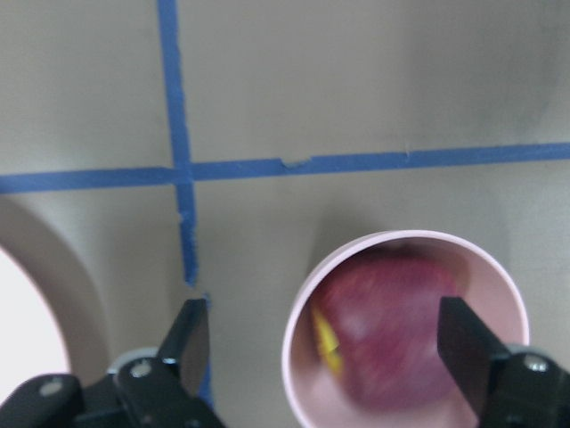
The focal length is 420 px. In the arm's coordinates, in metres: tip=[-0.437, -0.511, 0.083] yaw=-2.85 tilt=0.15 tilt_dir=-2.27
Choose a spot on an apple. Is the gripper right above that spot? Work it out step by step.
Apple: pixel (375, 308)
Where the gripper would land: (310, 289)
Offset right in the picture ≈ 0.030 m
Offset up in the picture ≈ -0.009 m
Picture right, in the arm's axes = (cos(yaw), sin(yaw)) = (cos(-2.85), sin(-2.85)) = (-0.958, -0.287)
Picture up, in the arm's axes = (-sin(yaw), cos(yaw)) = (0.287, -0.958)
Move = offset right · picture right + offset up · picture up = 0.030 · (-0.958, -0.287) + (-0.009) · (0.287, -0.958) = (-0.031, 0.000) m
Target = tip + move = (-0.437, -0.511) + (-0.031, 0.000) = (-0.468, -0.511) m
Length of the move = √((-0.031)² + 0.000²) = 0.031 m
Lined up (within 0.02 m)? 0.031 ≥ 0.02, so no
